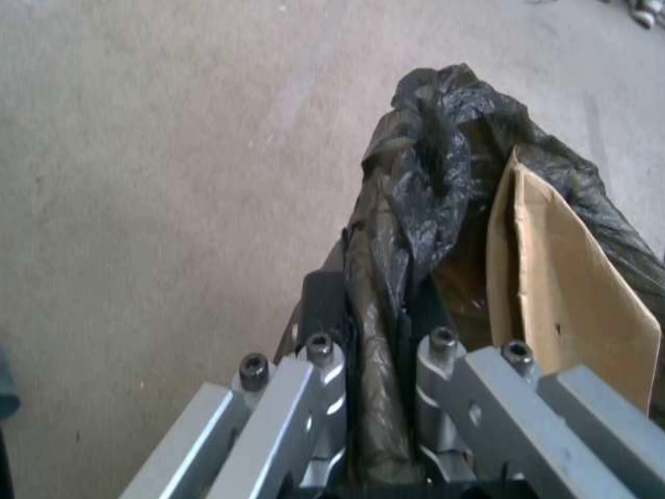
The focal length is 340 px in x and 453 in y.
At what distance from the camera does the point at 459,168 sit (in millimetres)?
131

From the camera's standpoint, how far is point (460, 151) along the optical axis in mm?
132

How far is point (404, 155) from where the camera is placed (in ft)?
0.410

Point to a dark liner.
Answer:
[425,173]

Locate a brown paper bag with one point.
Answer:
(564,277)

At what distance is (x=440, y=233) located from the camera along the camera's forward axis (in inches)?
4.83
